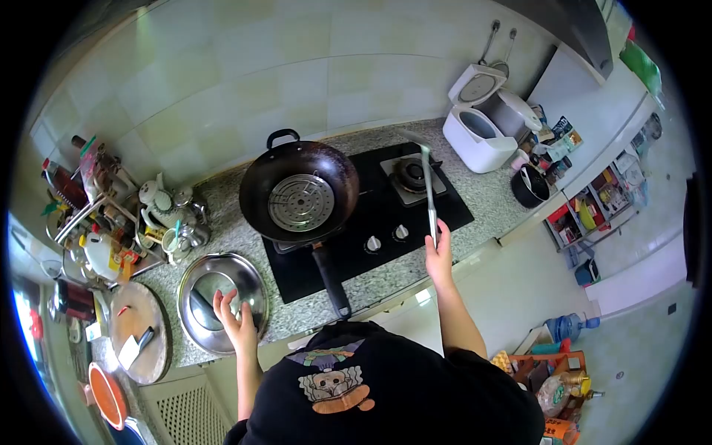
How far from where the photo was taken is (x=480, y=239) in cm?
73.4

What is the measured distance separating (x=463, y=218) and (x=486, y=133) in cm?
39.2

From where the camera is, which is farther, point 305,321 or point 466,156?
point 466,156

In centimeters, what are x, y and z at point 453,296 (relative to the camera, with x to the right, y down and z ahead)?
(19.9, 13.5, 41.6)

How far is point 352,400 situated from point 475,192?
0.85 m

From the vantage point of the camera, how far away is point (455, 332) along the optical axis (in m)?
0.38

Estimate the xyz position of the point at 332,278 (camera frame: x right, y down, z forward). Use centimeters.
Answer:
(-4.4, 9.7, 44.4)

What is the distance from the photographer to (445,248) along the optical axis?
45.5 centimetres

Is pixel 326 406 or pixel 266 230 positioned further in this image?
pixel 266 230

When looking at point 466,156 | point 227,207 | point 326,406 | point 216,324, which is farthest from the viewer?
point 466,156

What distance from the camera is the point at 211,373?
1003 mm

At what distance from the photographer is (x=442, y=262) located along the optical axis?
0.44 m

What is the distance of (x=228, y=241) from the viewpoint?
0.64 metres

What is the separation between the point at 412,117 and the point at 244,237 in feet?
2.69

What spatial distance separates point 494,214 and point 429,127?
1.598ft

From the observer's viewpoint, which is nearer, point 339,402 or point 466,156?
point 339,402

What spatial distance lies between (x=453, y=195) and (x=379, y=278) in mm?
433

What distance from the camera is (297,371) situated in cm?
24.9

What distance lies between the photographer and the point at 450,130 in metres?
0.82

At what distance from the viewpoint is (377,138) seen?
0.86 metres

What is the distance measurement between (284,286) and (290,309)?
0.07 metres

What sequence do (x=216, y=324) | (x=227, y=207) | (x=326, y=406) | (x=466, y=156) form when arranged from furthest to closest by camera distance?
1. (x=466, y=156)
2. (x=227, y=207)
3. (x=216, y=324)
4. (x=326, y=406)

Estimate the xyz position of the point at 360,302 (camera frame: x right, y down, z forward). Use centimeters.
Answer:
(1.4, 20.1, 61.4)
